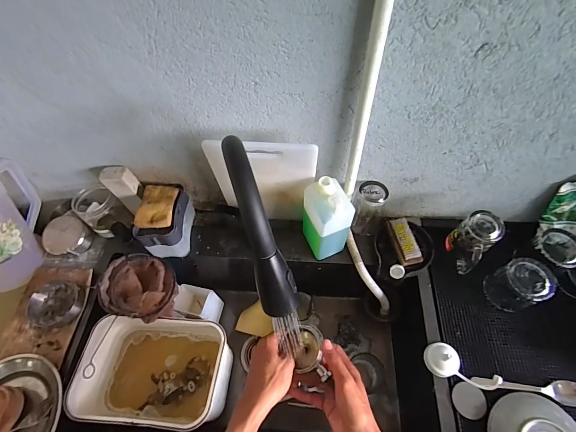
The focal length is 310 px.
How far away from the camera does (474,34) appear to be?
38.9 centimetres

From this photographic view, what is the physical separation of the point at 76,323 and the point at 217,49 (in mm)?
616

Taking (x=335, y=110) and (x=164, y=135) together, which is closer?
(x=335, y=110)

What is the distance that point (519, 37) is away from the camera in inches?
15.30

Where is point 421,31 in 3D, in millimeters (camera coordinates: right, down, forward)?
(167, -230, 388)

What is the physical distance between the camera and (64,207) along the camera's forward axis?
31.02 inches

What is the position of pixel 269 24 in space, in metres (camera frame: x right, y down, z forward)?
(-0.023, -0.242, 0.393)

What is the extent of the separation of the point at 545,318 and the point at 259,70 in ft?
2.38

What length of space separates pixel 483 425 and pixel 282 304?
45.6 cm

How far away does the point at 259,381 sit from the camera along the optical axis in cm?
44.2

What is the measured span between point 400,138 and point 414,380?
499mm

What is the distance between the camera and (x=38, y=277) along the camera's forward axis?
0.71 metres

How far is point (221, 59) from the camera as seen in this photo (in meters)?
0.44

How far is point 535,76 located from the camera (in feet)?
1.42

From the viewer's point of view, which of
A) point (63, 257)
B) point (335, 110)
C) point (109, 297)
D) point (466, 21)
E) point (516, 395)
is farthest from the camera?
point (63, 257)

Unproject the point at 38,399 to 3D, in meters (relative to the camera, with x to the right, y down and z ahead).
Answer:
(-0.471, 0.347, 0.587)

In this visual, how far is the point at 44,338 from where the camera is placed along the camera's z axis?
0.65 meters

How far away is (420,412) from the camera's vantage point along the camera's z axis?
2.038 feet

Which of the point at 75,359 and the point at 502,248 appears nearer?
the point at 75,359

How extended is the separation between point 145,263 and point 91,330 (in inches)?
6.62

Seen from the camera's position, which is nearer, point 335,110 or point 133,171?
point 335,110

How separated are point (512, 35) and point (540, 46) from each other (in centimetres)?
4.5

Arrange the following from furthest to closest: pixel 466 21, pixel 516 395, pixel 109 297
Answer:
1. pixel 109 297
2. pixel 516 395
3. pixel 466 21
